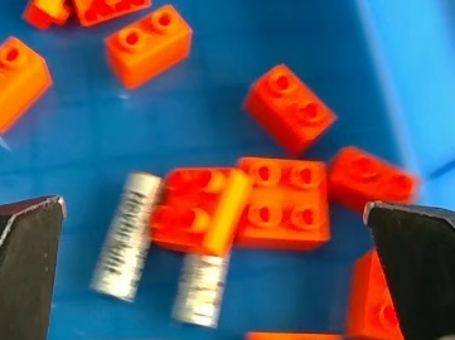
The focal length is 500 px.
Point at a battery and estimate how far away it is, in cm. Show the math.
Position in the image: (121, 260)
Edge pixels: (111, 295), (148, 174)
Size in pixels = √((148 - 111)² + (295 - 174)²) = 127 px
Actual size ≈ 4.4 cm
Depth = focal length × actual size / size in pixels = 500 × 4.4 / 127 = 17.3 cm
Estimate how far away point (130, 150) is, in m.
0.200
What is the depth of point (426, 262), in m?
0.082
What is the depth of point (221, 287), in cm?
18.1
